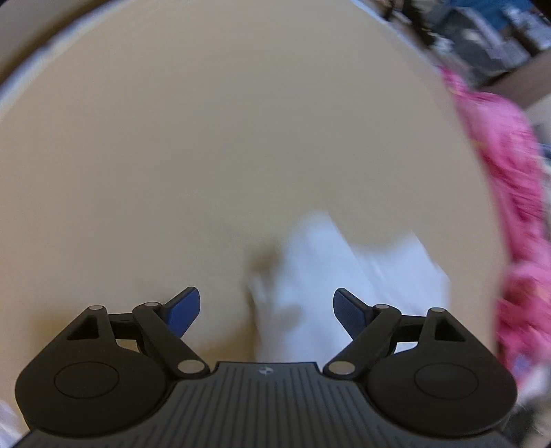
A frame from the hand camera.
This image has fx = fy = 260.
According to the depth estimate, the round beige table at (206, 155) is 26.0 cm from the camera.
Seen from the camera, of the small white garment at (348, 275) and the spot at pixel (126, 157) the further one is the small white garment at (348, 275).
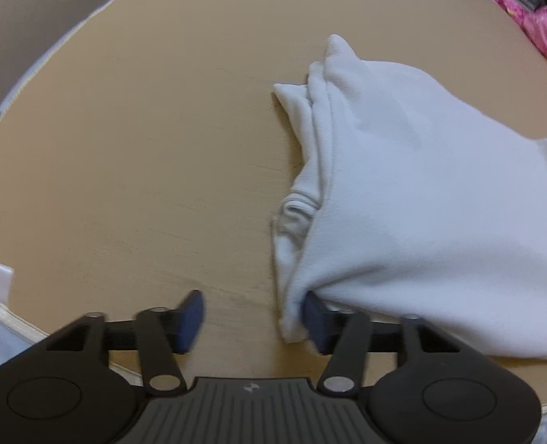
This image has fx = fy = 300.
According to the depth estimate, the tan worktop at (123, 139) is 21.6 cm from the camera.
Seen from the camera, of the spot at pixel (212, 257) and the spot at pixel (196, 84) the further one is the spot at pixel (196, 84).
